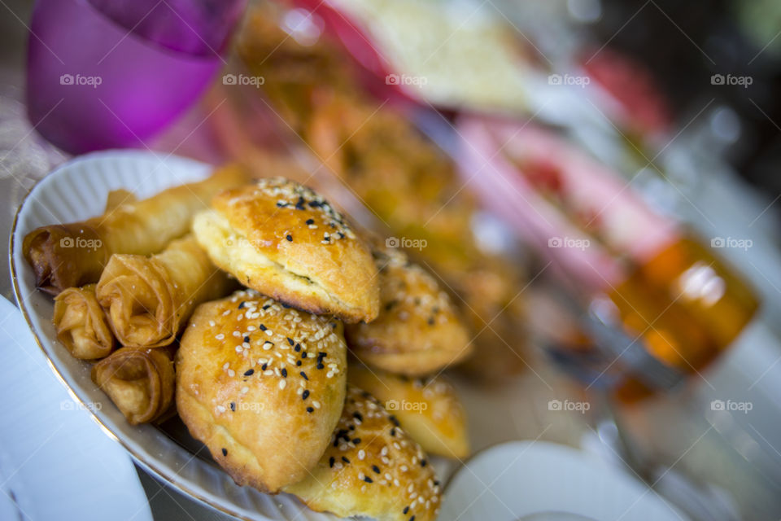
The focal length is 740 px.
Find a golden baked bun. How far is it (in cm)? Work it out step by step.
Position in the image: (261, 386)
Opposite edges: (238, 291), (284, 485)
Span in pixels = √((284 − 238)² + (485 − 291)²) = 199 px
Actual span ≈ 7.0 cm
Distance from the camera = focal length × actual span ÷ span in pixels = 740 × 7.0 ÷ 199 = 26.0 cm
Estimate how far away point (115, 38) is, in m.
0.31
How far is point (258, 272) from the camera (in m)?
0.27
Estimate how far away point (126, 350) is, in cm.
24.7
